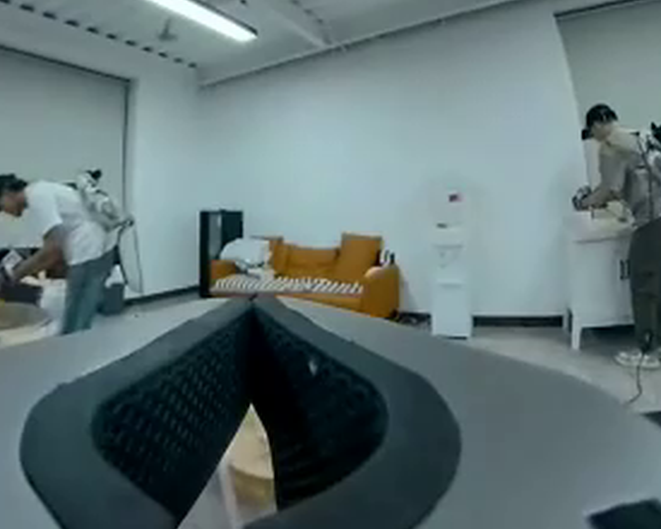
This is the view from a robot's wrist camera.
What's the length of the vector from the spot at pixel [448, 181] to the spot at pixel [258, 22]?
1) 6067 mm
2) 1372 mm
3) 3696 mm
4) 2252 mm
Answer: 4
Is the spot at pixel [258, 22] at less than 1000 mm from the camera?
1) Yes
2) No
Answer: 2
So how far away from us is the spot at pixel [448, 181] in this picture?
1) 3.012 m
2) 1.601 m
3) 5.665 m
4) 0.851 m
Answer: 1
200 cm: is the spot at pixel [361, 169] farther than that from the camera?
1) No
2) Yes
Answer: 2
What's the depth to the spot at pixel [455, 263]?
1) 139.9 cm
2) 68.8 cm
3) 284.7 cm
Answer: 3
